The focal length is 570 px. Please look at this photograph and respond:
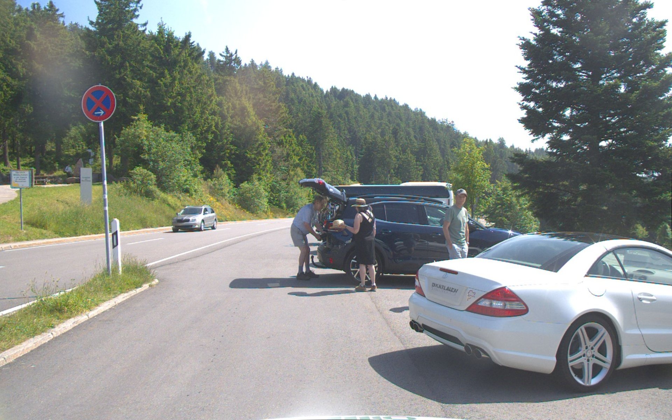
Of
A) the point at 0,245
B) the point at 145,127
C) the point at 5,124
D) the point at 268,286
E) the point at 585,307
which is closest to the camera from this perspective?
the point at 585,307

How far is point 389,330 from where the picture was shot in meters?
7.05

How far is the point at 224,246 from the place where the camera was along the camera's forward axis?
64.9ft

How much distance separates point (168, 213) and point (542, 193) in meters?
33.4

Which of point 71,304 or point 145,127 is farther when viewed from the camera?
point 145,127

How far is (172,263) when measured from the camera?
46.7ft

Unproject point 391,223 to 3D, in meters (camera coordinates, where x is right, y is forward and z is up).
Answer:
(0.96, 10.88, -0.31)

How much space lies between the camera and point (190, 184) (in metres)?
56.2

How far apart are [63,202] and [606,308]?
38.0 m

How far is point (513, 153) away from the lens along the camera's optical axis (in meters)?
21.2

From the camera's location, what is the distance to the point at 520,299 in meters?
4.74

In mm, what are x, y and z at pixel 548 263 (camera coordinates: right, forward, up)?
(1792, 4888, -467)

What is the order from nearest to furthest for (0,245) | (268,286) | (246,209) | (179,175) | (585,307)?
(585,307) < (268,286) < (0,245) < (179,175) < (246,209)

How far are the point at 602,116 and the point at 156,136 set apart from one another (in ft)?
138

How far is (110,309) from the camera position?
798cm

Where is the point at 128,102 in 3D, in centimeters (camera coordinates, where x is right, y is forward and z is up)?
(-2117, 5633, 991)

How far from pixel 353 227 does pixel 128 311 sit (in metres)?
3.92

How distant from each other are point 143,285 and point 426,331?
600cm

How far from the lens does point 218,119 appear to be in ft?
250

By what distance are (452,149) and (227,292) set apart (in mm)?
18483

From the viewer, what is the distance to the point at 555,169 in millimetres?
19063

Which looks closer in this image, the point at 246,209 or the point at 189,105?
the point at 189,105
